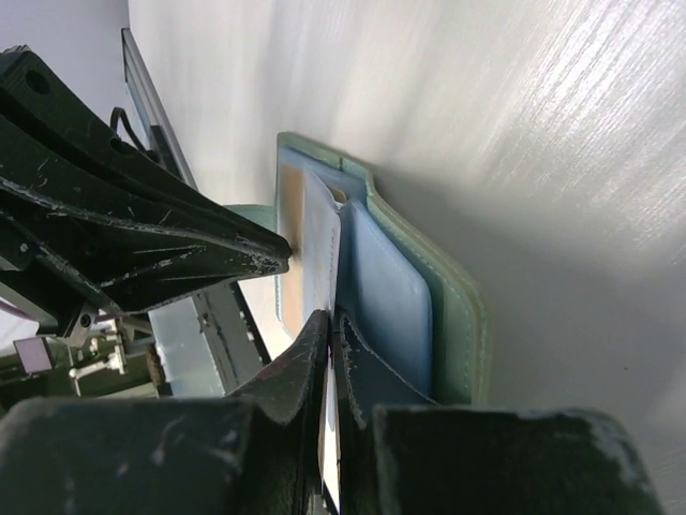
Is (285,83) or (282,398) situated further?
(285,83)

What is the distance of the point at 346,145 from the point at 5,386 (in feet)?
12.92

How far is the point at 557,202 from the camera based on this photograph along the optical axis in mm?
89

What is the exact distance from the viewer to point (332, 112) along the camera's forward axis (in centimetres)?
15.9

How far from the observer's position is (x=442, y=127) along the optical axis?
0.371 feet

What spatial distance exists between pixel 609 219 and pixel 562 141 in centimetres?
1.9

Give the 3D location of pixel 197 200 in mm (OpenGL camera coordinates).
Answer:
(-60, 25, -174)

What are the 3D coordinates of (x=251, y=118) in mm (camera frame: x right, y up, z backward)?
(-50, 79, -231)

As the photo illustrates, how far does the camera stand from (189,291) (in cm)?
19.4

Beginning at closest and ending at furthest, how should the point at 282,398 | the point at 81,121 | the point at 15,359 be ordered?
the point at 282,398
the point at 81,121
the point at 15,359

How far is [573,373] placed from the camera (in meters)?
0.09

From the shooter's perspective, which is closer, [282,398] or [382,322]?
[282,398]

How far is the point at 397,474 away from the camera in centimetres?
3.1

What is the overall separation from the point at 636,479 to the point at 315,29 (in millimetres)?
168

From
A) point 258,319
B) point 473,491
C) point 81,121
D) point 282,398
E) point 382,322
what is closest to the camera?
point 473,491

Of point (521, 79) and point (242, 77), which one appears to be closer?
point (521, 79)

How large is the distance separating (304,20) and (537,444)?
17.3 centimetres

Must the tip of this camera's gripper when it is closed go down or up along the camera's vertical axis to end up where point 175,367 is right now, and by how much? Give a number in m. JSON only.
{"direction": "down", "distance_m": 0.152}

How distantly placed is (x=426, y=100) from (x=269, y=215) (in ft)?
0.39

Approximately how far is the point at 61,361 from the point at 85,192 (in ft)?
12.45

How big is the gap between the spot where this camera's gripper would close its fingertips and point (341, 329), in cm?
2.9

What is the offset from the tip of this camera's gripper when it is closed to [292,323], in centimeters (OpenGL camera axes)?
(-2.2, -1.1, -6.3)

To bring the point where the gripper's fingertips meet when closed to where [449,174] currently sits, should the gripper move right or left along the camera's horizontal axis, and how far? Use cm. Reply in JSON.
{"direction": "right", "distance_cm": 3.3}

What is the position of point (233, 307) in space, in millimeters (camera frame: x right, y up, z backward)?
(-85, -36, -327)

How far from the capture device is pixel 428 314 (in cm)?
11.1

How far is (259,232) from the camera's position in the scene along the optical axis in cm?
18.4

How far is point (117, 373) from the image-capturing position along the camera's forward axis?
324.3 centimetres
